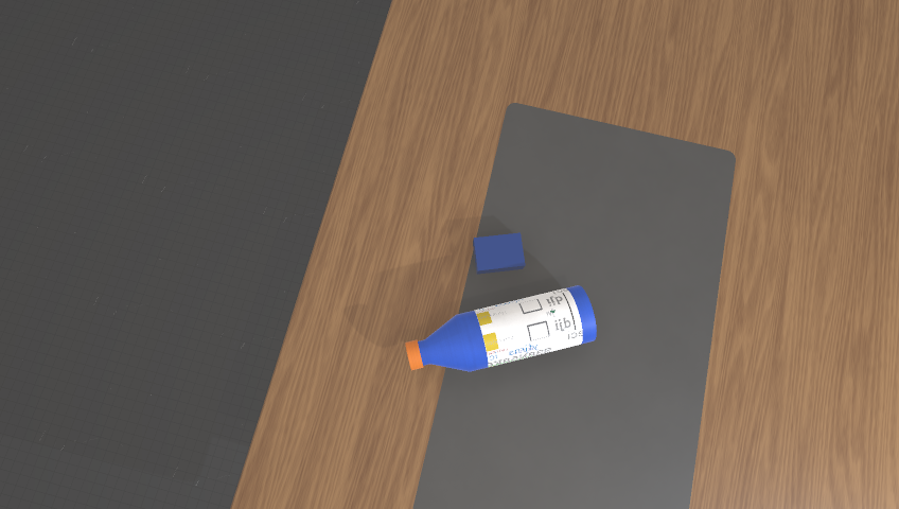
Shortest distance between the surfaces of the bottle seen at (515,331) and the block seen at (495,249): 37 millimeters
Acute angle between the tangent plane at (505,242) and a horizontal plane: 0 deg
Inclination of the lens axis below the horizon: 77 deg
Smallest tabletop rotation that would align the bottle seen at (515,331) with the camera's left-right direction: 14 deg
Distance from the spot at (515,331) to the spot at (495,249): 104 millimeters
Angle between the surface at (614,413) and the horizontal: 0 deg
